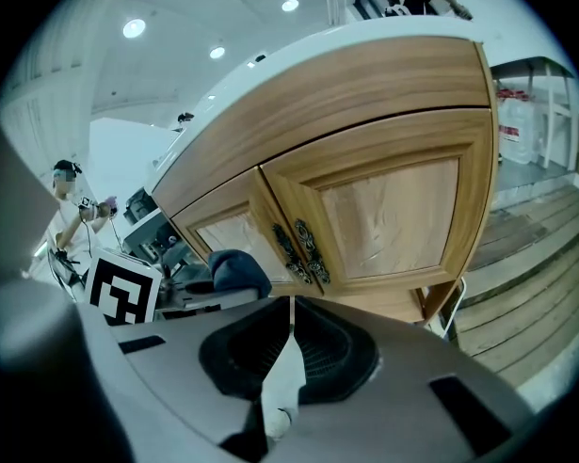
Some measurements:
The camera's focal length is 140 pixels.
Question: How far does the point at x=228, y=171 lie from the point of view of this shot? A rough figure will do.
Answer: 0.17m

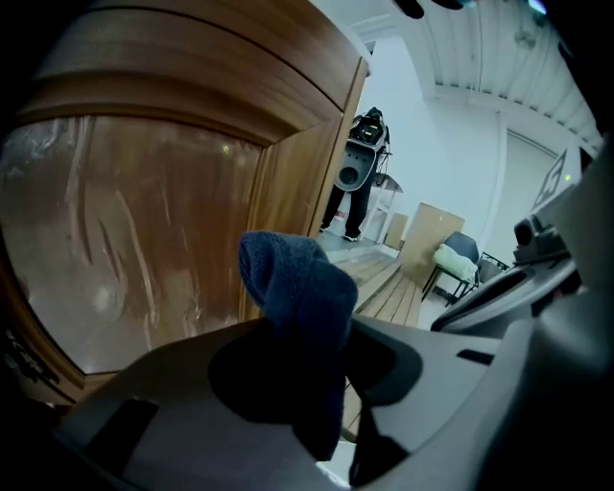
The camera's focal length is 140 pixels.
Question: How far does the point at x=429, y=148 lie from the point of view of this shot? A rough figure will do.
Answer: 1.40m

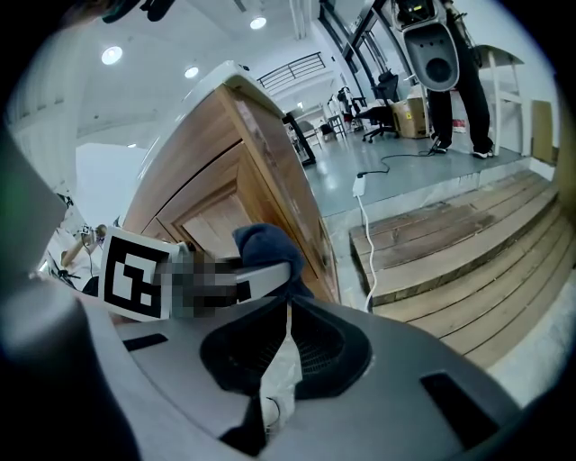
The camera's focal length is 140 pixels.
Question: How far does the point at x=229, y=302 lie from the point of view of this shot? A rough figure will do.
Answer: 0.11m

